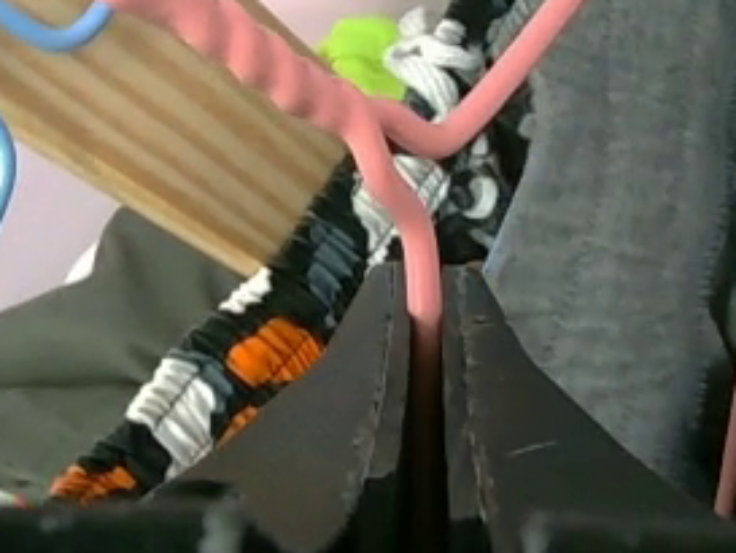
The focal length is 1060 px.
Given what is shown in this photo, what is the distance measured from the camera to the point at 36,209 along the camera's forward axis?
0.826 meters

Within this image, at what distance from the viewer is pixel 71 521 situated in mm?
39

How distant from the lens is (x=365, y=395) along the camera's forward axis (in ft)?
0.334

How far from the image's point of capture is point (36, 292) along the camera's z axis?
32.72 inches

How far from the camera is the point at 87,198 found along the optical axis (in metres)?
0.868

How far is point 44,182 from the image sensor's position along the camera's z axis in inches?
32.75

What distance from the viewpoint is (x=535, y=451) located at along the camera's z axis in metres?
0.087

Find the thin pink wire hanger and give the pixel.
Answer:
(230,49)

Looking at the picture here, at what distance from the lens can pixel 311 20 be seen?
2.020 feet
